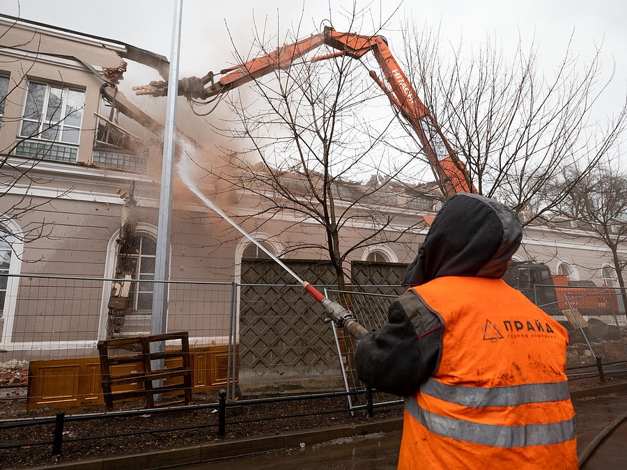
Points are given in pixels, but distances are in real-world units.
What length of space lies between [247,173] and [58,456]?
21.7ft

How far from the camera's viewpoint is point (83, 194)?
11188mm

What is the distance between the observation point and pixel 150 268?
11.8 metres

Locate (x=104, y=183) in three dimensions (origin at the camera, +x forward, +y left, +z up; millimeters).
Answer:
(11506, 6279, 1550)

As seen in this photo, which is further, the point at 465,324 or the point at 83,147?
the point at 83,147

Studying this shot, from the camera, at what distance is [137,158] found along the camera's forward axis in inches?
486

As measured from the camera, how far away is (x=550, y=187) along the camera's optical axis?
11.8 m

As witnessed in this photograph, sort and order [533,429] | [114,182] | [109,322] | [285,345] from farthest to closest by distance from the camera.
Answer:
[114,182], [109,322], [285,345], [533,429]

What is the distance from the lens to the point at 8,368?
6924 mm

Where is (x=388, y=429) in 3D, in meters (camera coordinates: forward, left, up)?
(5.75, -1.09, -2.86)

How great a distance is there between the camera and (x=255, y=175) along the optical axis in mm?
7345

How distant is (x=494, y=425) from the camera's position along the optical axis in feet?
4.65

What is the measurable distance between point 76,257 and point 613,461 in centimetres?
1210

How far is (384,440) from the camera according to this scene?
5.34m

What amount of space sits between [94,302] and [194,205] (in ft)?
15.3

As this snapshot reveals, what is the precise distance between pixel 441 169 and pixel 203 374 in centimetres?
589

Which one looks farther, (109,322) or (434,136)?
(109,322)

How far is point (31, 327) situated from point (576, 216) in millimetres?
15977

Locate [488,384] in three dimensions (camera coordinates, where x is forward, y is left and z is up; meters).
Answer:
(1.44, -0.64, -0.54)

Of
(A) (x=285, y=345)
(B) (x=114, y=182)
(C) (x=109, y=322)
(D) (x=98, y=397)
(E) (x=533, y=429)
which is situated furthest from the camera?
(B) (x=114, y=182)

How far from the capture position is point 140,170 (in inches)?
479

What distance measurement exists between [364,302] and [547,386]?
17.9 feet
